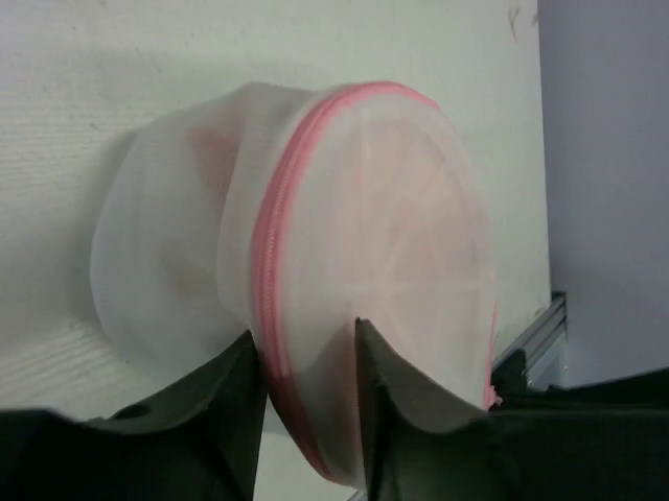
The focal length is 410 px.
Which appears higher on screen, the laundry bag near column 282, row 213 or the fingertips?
The laundry bag near column 282, row 213
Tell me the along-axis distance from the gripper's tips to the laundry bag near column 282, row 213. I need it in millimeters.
6 mm
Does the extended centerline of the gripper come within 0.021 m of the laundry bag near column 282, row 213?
No
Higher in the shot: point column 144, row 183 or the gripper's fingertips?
Point column 144, row 183
